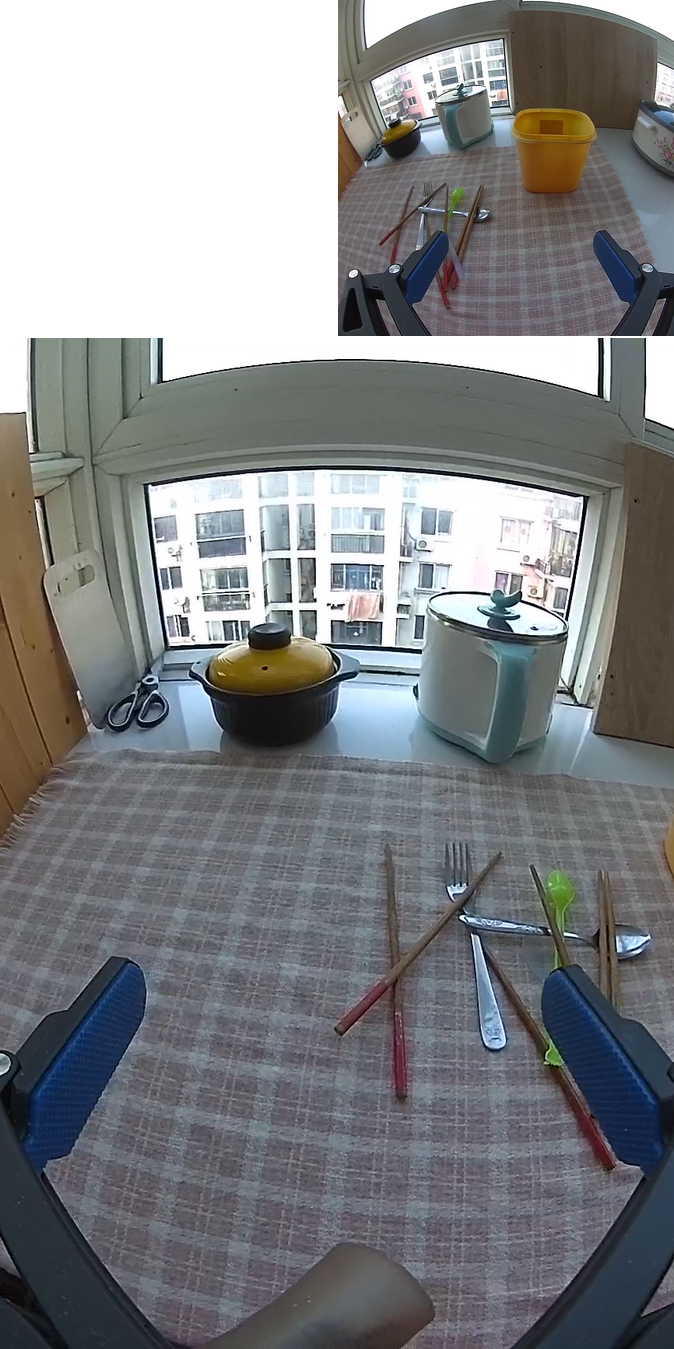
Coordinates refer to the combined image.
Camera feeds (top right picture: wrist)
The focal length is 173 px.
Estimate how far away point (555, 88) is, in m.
0.484
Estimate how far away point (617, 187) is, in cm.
34.9
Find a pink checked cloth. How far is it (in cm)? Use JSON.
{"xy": [538, 261], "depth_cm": 25.5}
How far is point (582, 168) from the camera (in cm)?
30.7
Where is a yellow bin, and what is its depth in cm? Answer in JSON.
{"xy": [552, 158], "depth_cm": 27.9}
